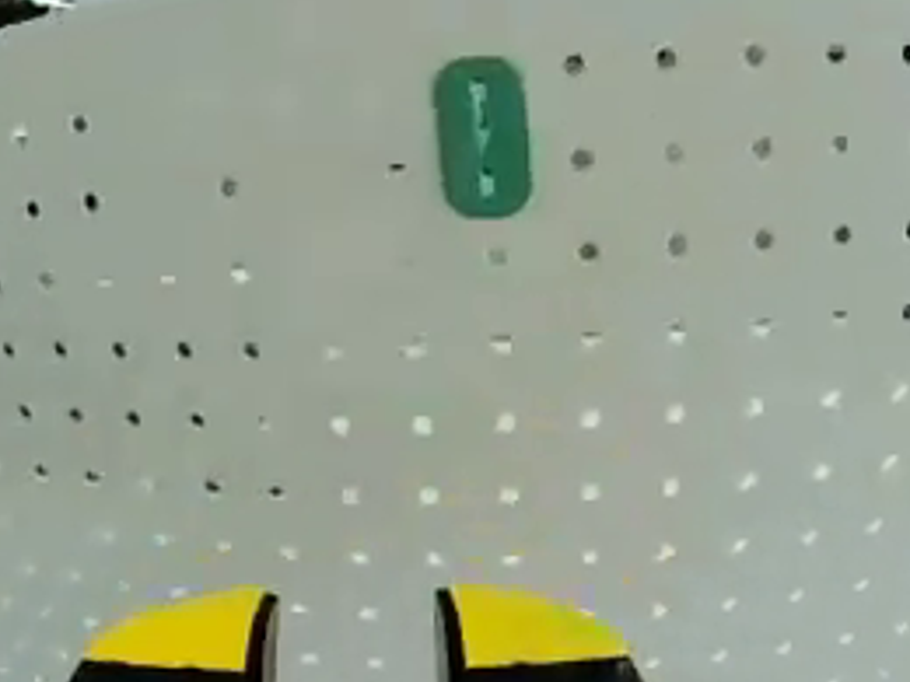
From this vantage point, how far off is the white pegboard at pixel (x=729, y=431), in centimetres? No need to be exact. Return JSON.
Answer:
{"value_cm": 20}
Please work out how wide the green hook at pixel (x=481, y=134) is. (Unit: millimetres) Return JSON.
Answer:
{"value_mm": 25}
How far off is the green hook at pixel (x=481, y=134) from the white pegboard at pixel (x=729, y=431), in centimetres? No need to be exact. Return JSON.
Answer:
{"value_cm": 12}
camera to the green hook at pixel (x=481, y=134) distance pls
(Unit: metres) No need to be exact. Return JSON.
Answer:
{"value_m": 0.20}
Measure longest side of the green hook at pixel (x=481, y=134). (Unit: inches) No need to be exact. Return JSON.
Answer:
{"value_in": 2}
